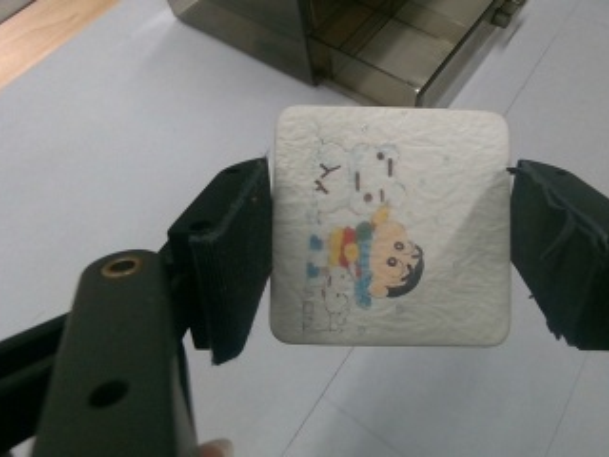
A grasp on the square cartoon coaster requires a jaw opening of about 0.060 m.
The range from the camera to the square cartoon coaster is 0.103 m.
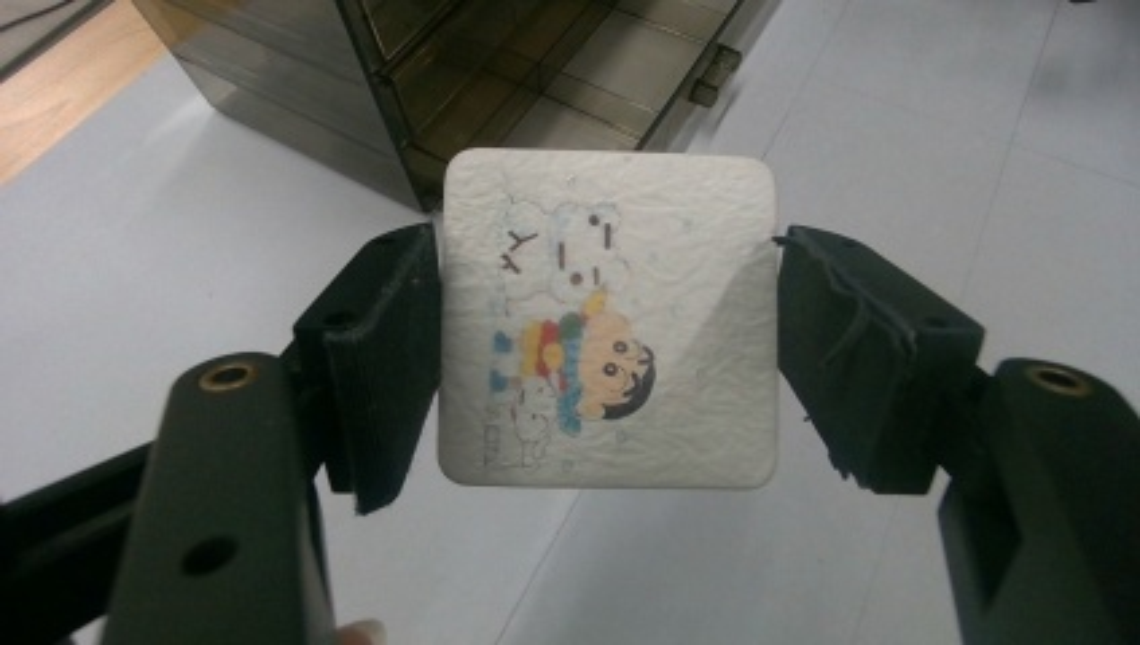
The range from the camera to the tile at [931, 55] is 0.284 m.
